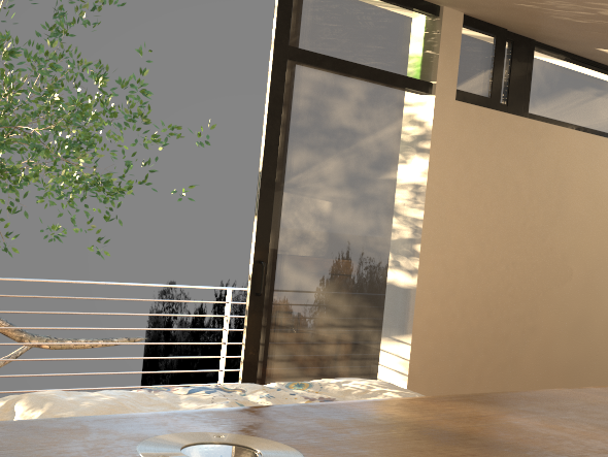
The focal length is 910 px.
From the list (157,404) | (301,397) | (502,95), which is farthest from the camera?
(502,95)

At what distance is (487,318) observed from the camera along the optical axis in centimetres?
539

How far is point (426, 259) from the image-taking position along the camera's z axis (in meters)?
5.05

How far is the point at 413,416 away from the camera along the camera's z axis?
1.00 metres

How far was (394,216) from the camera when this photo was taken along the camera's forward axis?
4.92 meters

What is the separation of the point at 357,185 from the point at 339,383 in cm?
158

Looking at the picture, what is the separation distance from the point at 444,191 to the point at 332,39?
1.11 m

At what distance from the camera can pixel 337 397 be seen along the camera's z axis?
10.7 feet

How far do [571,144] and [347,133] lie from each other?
73.0 inches

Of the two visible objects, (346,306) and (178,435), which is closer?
(178,435)

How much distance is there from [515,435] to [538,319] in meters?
4.92

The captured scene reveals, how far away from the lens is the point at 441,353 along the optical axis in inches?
203

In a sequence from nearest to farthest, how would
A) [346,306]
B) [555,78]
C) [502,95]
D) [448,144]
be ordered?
[346,306]
[448,144]
[502,95]
[555,78]

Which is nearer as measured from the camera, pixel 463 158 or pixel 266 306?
pixel 266 306

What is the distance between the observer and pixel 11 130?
7808mm

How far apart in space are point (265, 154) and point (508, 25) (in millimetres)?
1803

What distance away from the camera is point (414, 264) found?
16.5 feet

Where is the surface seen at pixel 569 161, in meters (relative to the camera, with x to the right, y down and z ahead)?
(1.71, -0.43, 5.79)

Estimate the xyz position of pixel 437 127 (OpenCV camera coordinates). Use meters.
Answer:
(0.74, -0.56, 5.04)

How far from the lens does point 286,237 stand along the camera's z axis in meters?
4.49

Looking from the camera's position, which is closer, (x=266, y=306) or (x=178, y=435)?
(x=178, y=435)

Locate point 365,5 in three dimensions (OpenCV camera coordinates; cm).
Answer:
(32, -115, 471)

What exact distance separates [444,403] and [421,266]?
3.97 meters
